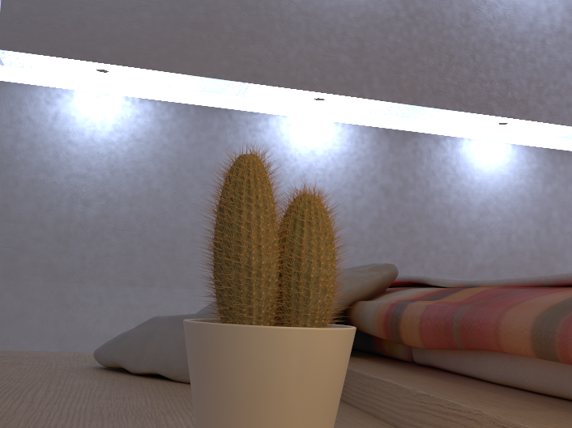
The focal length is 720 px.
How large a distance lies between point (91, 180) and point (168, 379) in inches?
78.8

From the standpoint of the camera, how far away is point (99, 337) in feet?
10.1

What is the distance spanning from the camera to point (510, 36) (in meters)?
3.45

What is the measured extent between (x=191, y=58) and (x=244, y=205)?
2.60m

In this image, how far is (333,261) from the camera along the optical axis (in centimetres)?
61

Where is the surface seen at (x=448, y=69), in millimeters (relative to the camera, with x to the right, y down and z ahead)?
(764, -678, 3354)

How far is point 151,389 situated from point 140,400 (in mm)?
126

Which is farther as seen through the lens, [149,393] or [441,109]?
[441,109]

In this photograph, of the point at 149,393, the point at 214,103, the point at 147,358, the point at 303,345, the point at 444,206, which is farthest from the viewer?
the point at 444,206

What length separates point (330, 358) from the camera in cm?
55

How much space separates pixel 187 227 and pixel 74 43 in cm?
89

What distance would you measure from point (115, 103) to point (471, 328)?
2595 millimetres

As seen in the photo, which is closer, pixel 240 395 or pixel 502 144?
pixel 240 395

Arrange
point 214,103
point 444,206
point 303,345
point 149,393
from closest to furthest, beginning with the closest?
point 303,345 → point 149,393 → point 214,103 → point 444,206

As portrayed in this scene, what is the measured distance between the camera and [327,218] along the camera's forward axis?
24.2 inches

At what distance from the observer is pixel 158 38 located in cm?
305

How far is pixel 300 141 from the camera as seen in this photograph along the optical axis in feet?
11.1

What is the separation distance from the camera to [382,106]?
334cm

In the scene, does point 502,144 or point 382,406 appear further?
point 502,144

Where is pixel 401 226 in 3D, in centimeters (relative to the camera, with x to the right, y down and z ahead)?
(56, 6, 346)

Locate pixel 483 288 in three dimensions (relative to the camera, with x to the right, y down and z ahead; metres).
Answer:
(0.30, 0.11, 1.08)

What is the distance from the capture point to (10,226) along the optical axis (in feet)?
10.0

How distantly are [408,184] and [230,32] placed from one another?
111 centimetres
